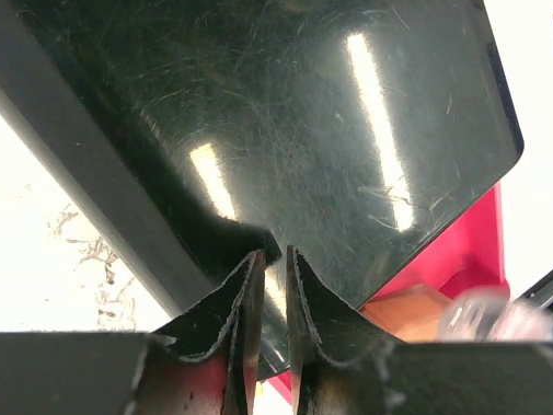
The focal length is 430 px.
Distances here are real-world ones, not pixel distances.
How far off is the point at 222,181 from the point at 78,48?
0.193ft

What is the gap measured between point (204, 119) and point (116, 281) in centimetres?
21.7

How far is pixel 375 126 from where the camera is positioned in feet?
0.549

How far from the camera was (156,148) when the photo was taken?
5.39 inches

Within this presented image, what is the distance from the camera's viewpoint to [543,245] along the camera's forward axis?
0.547 metres

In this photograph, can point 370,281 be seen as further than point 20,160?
No

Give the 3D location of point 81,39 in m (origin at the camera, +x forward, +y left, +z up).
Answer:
(0.122, 0.056, 0.048)

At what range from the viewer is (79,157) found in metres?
0.137

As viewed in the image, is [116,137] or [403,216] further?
[403,216]

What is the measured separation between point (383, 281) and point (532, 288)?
1.562 ft

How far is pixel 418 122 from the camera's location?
0.176 meters

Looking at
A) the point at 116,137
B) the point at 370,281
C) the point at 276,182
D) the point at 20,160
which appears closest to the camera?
the point at 116,137

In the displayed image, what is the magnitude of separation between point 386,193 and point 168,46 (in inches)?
3.92

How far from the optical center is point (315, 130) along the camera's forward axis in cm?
15.7

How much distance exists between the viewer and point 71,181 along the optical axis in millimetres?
144

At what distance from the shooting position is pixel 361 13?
157 mm

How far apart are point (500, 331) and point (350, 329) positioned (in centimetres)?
18.2

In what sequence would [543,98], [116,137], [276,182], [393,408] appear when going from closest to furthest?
1. [393,408]
2. [116,137]
3. [276,182]
4. [543,98]

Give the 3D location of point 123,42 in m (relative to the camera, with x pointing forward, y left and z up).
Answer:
(0.126, 0.046, 0.049)

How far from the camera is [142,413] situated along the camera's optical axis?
0.035 meters

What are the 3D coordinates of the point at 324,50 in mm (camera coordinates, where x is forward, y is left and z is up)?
(153, -17, 56)

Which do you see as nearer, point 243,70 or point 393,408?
point 393,408

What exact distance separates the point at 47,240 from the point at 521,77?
488mm
